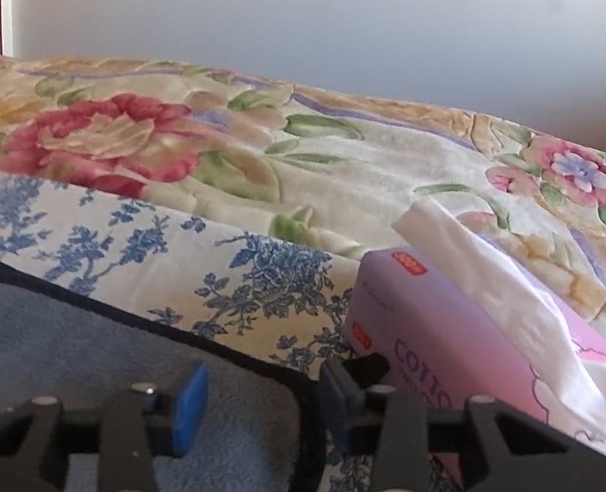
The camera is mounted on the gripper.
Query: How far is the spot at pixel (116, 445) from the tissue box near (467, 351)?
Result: 134 mm
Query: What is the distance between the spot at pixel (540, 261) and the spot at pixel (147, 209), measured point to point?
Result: 333 mm
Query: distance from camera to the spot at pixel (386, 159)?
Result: 516 mm
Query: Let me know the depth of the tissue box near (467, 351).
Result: 162 mm
